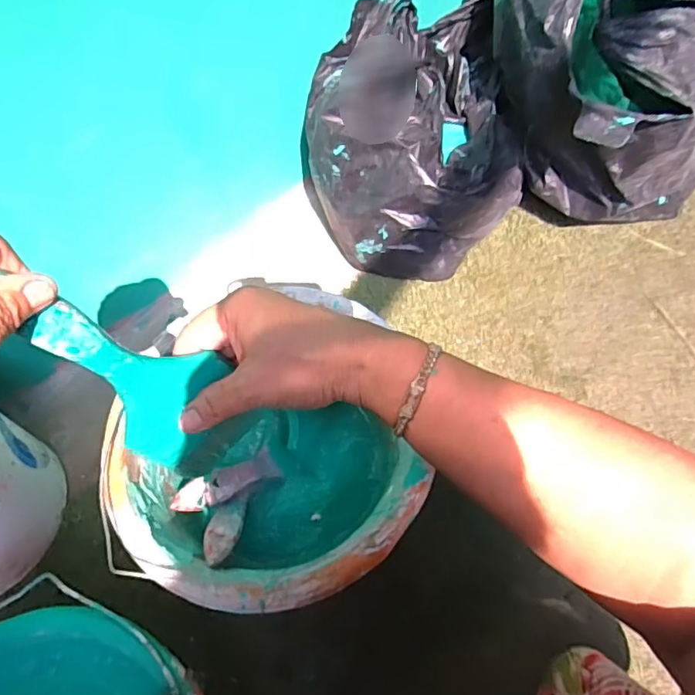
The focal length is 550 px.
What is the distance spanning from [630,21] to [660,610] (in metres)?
0.569

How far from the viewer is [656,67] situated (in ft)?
1.780

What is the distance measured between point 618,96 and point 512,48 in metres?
0.136

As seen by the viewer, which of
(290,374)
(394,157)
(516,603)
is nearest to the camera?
(290,374)

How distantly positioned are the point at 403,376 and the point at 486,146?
471mm

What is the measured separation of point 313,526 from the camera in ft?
1.630

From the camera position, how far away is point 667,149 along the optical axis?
1.785 ft

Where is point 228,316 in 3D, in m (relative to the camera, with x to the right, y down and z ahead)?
(-0.067, -0.018, 0.306)

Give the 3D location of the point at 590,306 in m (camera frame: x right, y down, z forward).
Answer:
(0.298, -0.051, 0.677)

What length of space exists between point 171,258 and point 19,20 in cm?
30.3

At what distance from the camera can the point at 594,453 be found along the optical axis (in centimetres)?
25.5

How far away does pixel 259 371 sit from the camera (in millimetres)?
286

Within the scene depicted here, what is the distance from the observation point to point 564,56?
55.3 cm

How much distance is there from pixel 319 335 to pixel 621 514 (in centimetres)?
16.2

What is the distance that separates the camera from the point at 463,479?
279 millimetres

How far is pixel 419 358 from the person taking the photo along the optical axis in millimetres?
280

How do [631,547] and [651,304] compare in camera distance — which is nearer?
[631,547]

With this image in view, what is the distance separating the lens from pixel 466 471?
0.276 m

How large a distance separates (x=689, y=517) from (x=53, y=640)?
15.80 inches

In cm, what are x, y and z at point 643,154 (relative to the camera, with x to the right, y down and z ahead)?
(30.1, -19.7, 55.7)

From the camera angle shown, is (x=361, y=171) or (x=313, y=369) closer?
(x=313, y=369)

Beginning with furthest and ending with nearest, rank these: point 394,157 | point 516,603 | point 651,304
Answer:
point 651,304 > point 394,157 > point 516,603

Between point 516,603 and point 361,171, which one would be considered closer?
point 516,603
